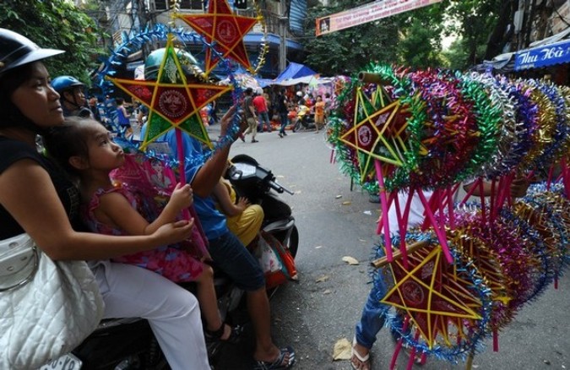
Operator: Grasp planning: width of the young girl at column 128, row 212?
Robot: roughly 32 cm
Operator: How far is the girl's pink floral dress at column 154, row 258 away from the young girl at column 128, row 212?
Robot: roughly 20 cm
